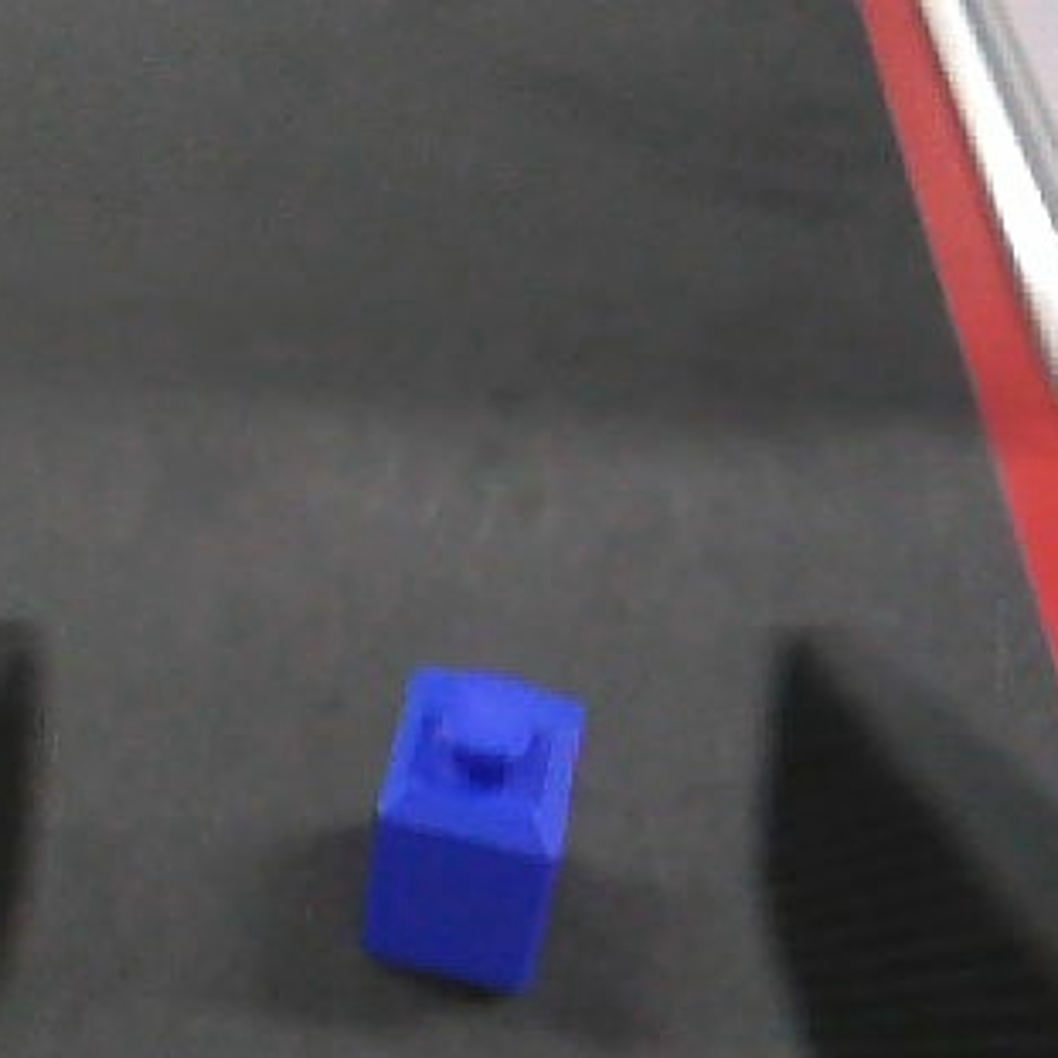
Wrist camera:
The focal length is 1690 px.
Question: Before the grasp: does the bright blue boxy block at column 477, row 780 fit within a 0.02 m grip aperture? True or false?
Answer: false

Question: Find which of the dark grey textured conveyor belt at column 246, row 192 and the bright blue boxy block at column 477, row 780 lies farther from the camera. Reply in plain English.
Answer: Of the dark grey textured conveyor belt at column 246, row 192 and the bright blue boxy block at column 477, row 780, the one with the larger depth is the dark grey textured conveyor belt.

